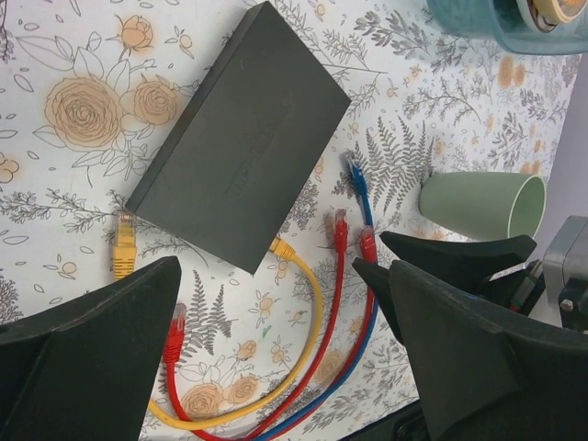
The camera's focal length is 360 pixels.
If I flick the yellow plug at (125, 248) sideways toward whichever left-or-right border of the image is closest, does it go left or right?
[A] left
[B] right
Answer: A
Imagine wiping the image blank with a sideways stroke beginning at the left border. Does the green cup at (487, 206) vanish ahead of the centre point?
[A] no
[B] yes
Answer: A
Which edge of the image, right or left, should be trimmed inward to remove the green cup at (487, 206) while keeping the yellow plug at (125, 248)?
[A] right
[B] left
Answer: A
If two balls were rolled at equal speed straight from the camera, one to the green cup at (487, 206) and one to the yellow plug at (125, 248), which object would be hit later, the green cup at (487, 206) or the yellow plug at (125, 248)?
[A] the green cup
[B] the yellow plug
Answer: A
